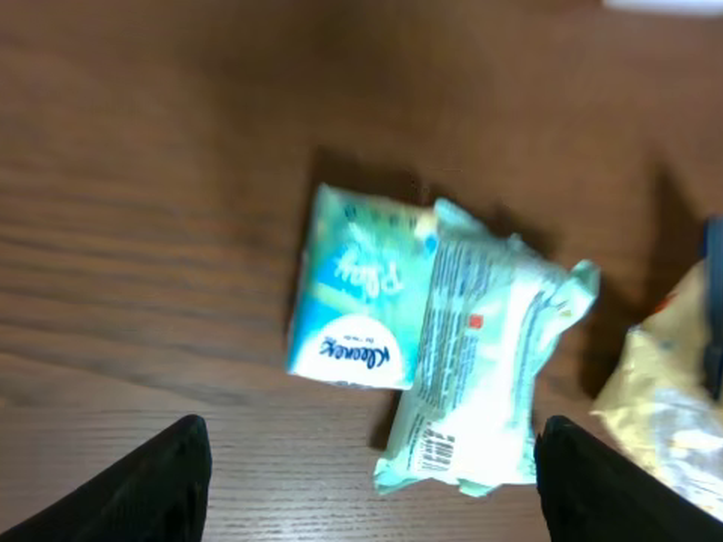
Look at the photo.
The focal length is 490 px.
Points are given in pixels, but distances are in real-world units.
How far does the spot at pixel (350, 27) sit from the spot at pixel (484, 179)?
92 millimetres.

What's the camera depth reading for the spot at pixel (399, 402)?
228 millimetres.

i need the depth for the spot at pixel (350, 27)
216 millimetres.

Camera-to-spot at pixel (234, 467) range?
215 millimetres.

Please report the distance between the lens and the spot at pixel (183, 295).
208 millimetres.

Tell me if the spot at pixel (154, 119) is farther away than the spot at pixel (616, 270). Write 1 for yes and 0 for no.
0

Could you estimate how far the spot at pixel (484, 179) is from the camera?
231 millimetres.

